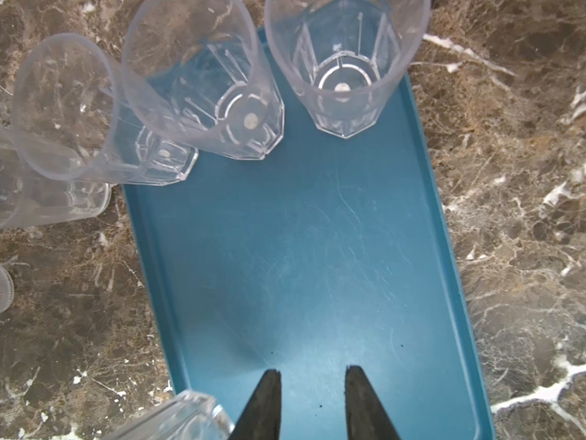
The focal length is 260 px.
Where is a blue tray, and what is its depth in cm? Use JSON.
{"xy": [299, 267], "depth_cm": 23.4}
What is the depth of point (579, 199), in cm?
20.3
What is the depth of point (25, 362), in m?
0.295
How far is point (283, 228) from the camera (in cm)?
23.5
